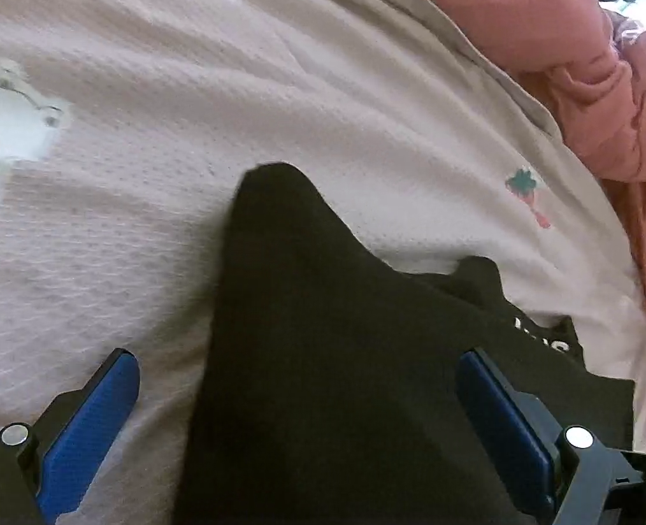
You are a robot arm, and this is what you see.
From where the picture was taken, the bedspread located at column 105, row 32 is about 5.3 inches away.
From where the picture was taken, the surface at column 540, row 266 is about 11.0 inches away.
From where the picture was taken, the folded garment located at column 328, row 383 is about 4.8 inches away.
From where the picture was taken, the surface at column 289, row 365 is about 4.7 inches away.
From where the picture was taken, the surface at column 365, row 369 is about 5.2 inches away.
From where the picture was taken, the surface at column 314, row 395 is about 4.7 inches away.
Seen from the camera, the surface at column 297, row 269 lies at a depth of 5.0 inches.
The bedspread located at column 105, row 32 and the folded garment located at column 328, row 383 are 6.8 inches apart.
